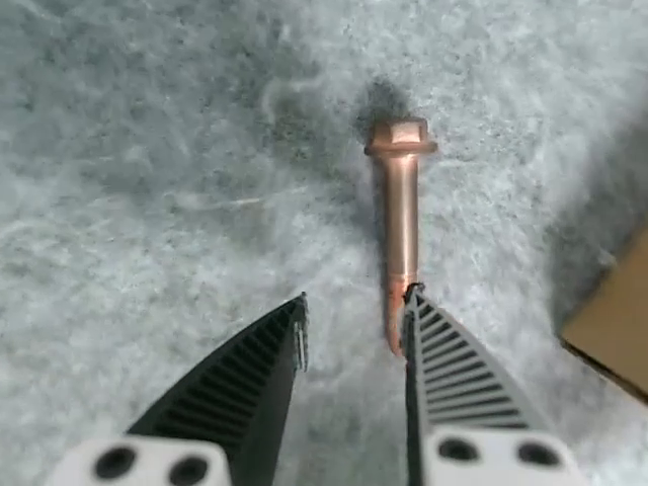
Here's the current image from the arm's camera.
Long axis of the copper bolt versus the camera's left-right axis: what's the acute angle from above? 87°
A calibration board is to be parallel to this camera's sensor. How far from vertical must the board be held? 74°
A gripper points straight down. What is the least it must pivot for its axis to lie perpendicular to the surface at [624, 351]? 90°
